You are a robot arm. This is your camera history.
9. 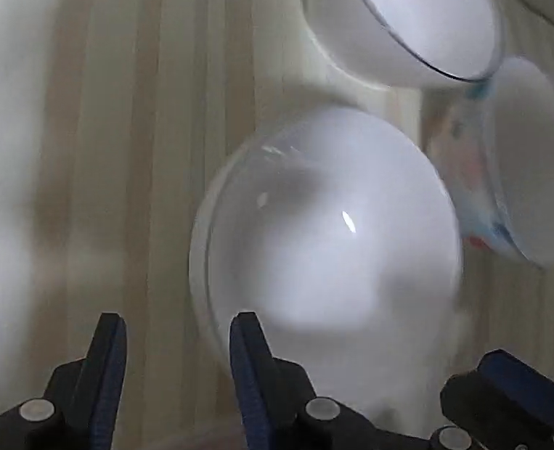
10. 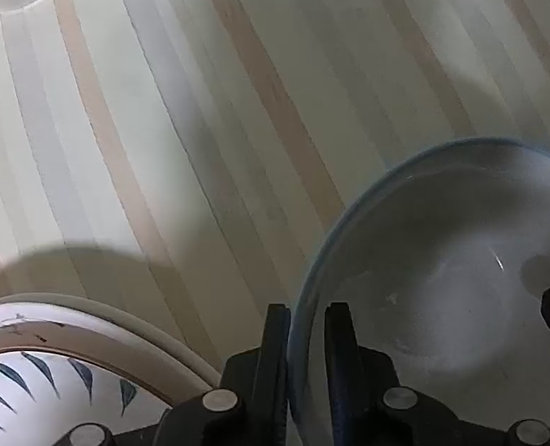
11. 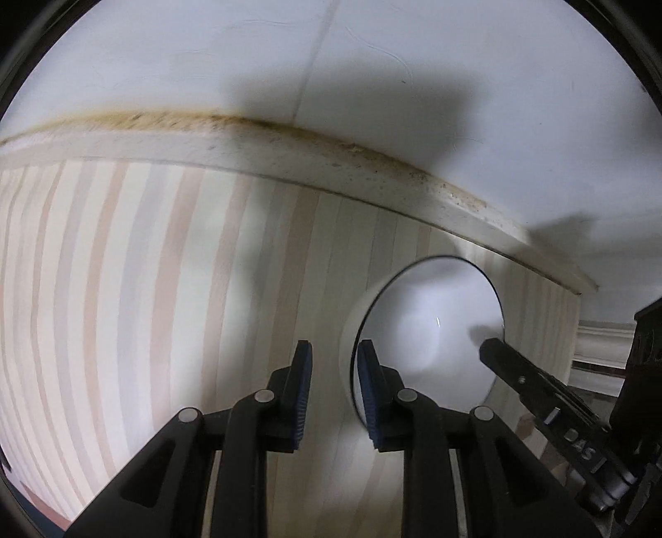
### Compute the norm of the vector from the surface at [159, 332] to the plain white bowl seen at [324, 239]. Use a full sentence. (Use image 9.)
The 3D distance between the surface at [159, 332] and the plain white bowl seen at [324, 239] comes to 8.6 cm.

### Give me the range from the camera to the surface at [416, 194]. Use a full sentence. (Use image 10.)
In camera coordinates, the surface at [416, 194] has a depth of 13.3 cm.

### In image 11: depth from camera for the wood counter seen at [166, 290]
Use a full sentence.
The wood counter seen at [166, 290] is at a depth of 14.9 cm.

